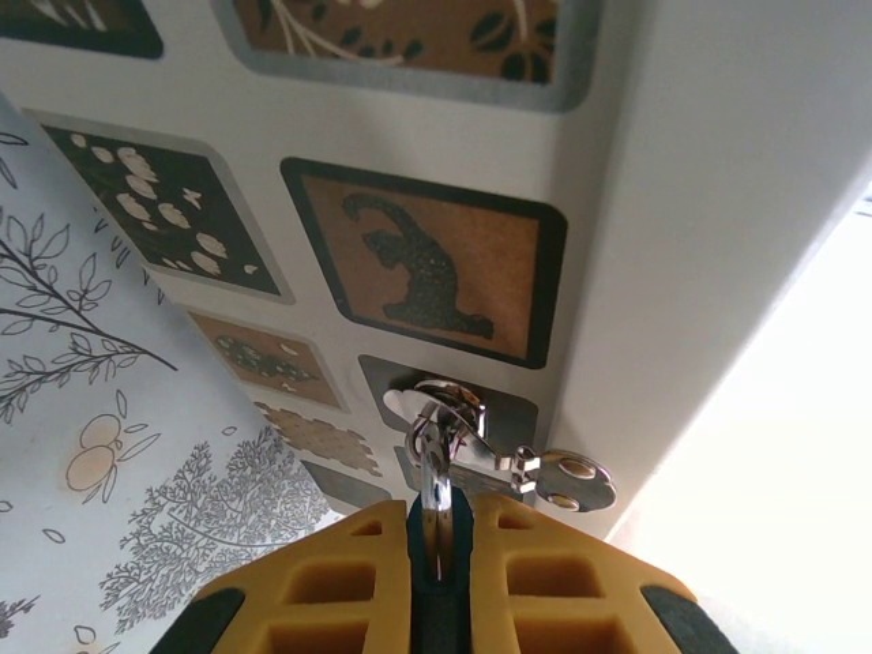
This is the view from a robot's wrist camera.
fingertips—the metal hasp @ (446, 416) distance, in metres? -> ~0.024 metres
